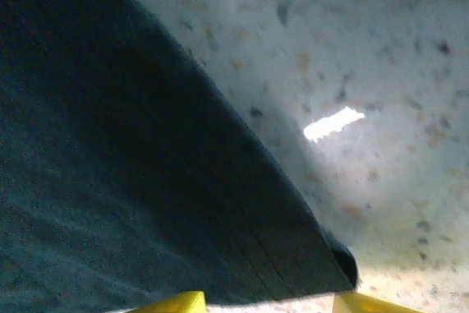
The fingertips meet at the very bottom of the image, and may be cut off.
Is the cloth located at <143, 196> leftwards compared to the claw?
Yes.
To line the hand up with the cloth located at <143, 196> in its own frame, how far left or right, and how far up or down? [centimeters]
left: 3.5, then up: 3.0
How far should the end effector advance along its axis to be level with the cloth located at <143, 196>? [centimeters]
1.1
